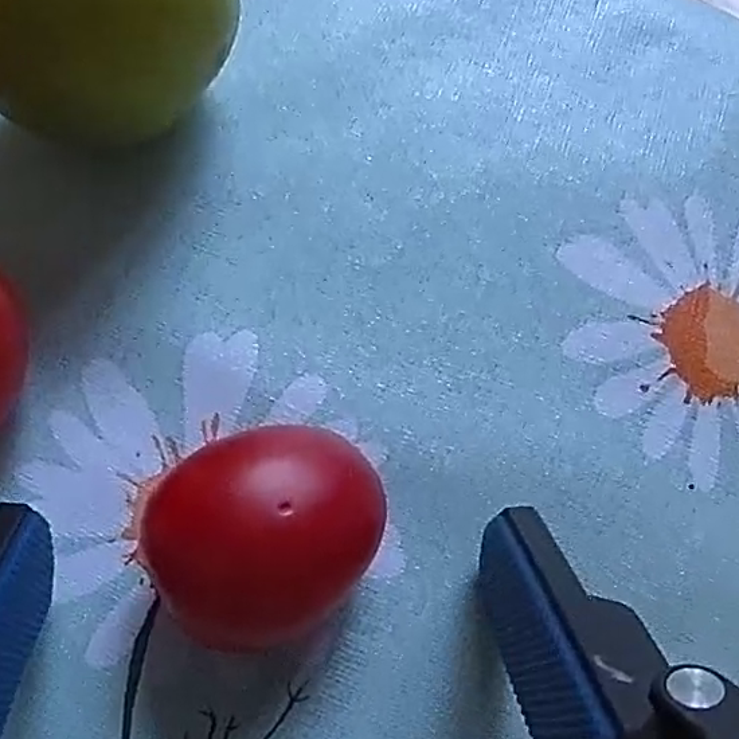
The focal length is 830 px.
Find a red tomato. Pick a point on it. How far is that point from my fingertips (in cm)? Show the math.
Where the fingertips would meet: at (265, 543), depth ≈ 12.9 cm
Red tomato: at (262, 534), depth ≈ 10.3 cm
Forward = object depth - fingertip depth = 10.3 - 12.9 = -2.6 cm
Right of the fingertips ≈ -0.1 cm
Down from the fingertips ≈ -0.9 cm
Distance = sqrt(forward^2 + right^2 + down^2) = sqrt((-2.6)^2 + (-0.1)^2 + (-0.9)^2) = 2.8 cm
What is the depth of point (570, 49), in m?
0.17
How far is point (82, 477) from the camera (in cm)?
13.4
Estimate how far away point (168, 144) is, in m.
0.16
